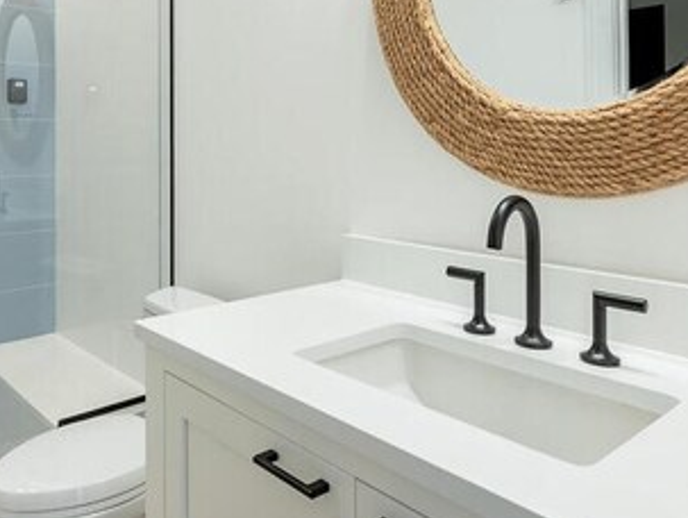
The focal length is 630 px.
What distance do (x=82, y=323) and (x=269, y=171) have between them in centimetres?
106

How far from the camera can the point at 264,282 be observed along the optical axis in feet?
5.89

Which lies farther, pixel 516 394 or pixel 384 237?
pixel 384 237

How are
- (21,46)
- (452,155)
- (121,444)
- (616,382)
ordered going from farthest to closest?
(21,46), (121,444), (452,155), (616,382)

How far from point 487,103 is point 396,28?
27 centimetres

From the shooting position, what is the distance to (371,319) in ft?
4.11

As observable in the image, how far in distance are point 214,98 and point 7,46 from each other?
0.83 metres

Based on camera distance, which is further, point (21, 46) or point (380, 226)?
point (21, 46)

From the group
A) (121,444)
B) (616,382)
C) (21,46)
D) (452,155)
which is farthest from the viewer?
(21,46)

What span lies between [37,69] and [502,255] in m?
1.73

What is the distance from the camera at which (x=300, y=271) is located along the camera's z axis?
1679 millimetres

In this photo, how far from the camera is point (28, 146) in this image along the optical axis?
2085 millimetres

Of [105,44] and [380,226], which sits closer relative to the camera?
[380,226]

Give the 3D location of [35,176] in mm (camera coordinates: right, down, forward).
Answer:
(-1130, -297, 2113)

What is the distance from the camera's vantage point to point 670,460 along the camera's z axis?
0.79 metres

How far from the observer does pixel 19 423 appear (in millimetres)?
2036

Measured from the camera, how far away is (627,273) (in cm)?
116

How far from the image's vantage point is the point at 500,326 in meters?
1.24

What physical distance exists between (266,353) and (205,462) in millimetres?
209

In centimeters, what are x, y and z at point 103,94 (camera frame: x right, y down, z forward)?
(-87, -59, 208)

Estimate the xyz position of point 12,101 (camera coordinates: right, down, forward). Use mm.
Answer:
(-1189, -558, 2018)

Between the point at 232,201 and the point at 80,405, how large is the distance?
0.83m

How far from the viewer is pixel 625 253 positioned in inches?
45.5
